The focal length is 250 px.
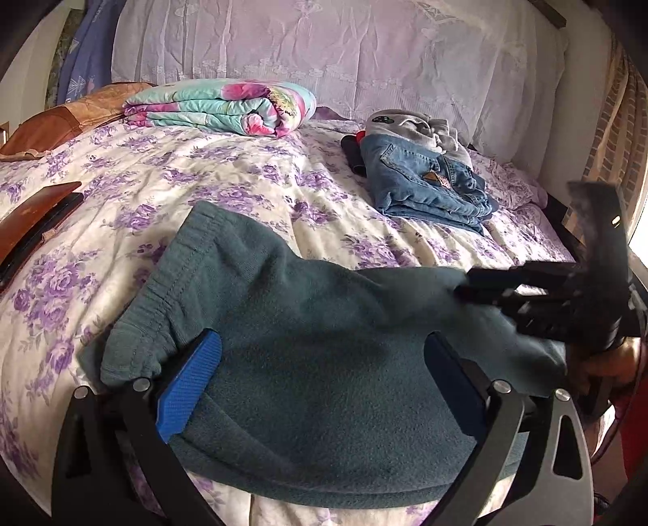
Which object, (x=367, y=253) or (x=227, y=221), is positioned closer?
(x=227, y=221)

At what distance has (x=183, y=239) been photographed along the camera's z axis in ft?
0.314

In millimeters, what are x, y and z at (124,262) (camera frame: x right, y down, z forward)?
(-115, -2, 111)

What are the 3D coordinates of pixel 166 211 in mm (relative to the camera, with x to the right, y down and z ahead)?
(-122, -43, 165)

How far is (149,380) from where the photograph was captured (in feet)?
0.214

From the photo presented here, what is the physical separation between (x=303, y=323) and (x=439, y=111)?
89.7 centimetres

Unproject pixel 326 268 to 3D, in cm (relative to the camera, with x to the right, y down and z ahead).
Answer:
(0.3, 0.1, 15.1)

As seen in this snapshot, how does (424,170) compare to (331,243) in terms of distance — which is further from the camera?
(424,170)

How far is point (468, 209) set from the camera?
1.030 ft

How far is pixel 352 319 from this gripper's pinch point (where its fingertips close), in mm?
18

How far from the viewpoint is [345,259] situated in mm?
202

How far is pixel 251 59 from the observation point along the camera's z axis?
0.612 metres

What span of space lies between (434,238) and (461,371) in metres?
0.236

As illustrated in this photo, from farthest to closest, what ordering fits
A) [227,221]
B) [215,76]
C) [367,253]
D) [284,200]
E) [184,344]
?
[215,76], [284,200], [367,253], [227,221], [184,344]

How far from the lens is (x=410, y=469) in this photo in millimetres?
77

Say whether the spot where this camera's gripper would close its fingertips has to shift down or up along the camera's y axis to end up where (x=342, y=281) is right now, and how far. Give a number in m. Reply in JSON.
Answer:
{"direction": "up", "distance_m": 0.025}

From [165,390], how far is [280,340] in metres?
0.060

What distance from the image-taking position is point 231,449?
0.073 meters

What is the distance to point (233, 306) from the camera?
0.112m

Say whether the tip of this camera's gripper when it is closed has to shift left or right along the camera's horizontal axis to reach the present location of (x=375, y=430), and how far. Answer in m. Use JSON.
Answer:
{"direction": "right", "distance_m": 0.024}

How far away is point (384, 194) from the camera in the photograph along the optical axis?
30.0 centimetres

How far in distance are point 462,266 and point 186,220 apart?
0.260m

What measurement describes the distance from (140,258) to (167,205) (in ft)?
0.255

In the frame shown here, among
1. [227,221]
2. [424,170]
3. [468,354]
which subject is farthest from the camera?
[424,170]

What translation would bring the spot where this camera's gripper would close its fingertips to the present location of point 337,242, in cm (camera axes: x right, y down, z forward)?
(1.4, -5.5, 8.7)

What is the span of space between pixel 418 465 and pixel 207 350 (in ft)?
0.350

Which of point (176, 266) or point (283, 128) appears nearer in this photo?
point (176, 266)
